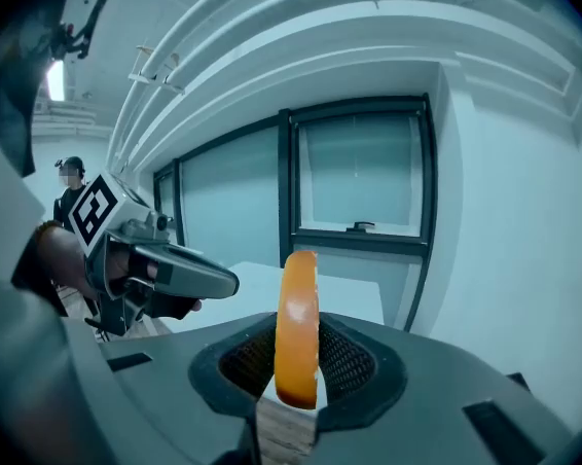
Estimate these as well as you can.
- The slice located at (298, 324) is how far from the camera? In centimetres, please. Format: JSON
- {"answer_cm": 7.4}
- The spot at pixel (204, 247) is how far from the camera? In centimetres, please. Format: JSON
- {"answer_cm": 172.6}
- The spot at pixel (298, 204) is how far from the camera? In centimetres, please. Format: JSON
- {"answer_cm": 104.8}
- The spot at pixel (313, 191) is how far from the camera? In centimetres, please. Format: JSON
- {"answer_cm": 101.2}
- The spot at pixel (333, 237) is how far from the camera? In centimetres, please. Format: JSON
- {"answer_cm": 93.4}
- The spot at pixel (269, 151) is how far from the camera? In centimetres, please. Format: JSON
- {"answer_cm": 109.9}
